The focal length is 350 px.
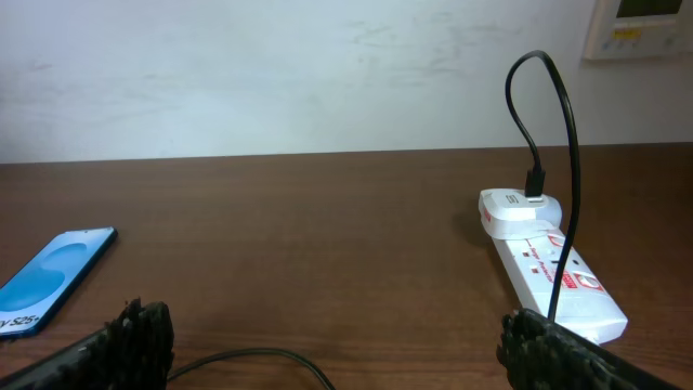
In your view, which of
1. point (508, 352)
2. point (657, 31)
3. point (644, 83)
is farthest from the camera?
point (644, 83)

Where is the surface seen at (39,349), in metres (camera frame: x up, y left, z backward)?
(-0.132, 0.258, -0.296)

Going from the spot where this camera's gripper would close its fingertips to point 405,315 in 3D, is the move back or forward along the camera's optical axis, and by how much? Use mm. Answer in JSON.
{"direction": "forward", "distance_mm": 211}

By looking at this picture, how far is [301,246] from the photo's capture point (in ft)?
1.308

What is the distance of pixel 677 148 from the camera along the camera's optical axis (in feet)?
1.843

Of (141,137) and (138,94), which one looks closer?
(138,94)

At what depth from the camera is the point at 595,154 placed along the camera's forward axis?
56.0 cm

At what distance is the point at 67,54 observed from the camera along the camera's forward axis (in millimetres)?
571

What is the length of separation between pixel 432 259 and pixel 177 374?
0.825ft

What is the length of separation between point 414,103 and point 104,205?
19.64 inches

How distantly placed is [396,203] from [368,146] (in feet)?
0.605

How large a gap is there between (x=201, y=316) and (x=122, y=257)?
155mm

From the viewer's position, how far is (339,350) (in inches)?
11.00

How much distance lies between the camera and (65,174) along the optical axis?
2.019 feet

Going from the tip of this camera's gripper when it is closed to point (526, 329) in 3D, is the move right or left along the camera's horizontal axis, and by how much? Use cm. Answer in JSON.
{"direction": "right", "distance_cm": 4.6}

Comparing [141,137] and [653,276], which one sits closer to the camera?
[653,276]

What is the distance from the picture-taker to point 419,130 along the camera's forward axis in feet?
1.976

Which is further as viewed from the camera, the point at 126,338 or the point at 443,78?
the point at 443,78

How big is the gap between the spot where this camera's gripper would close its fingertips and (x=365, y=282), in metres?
0.254

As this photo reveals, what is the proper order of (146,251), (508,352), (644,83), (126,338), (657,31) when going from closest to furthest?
(126,338) < (508,352) < (146,251) < (657,31) < (644,83)

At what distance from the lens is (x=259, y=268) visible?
1.218 ft

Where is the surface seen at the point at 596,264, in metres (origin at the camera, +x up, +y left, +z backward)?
(-0.070, -0.250, -0.345)

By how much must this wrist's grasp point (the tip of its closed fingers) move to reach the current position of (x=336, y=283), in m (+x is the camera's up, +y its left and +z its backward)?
(-0.053, 0.007, -0.250)

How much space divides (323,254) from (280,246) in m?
0.052

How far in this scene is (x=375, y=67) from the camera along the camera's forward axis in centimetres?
55.5

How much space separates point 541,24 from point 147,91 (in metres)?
0.634

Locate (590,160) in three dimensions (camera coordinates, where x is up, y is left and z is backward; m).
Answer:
(0.052, -0.385, -0.542)
